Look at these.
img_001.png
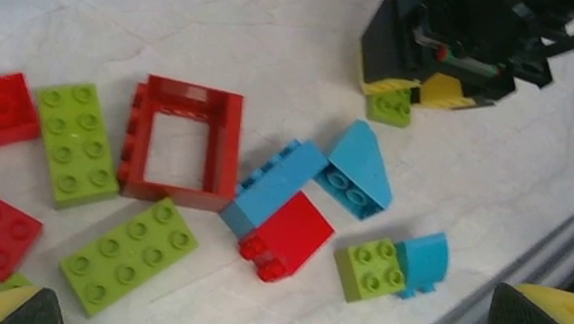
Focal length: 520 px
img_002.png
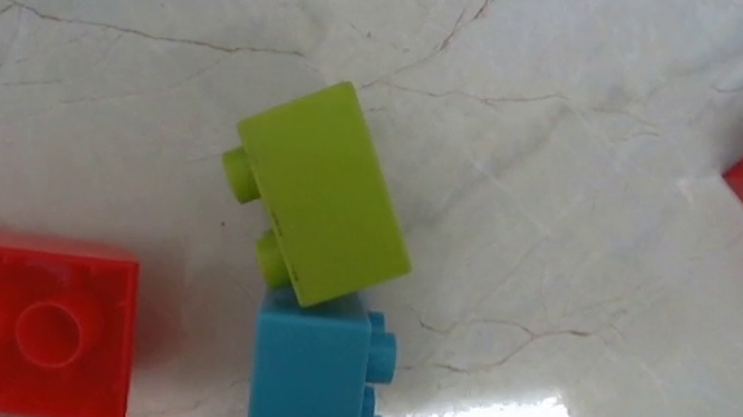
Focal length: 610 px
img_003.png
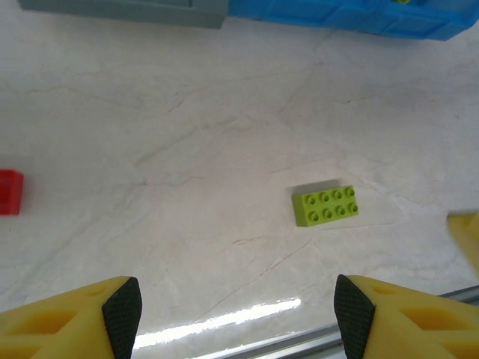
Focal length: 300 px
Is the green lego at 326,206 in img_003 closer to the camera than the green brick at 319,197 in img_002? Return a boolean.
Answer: false
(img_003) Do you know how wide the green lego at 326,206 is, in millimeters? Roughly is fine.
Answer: about 30 millimetres
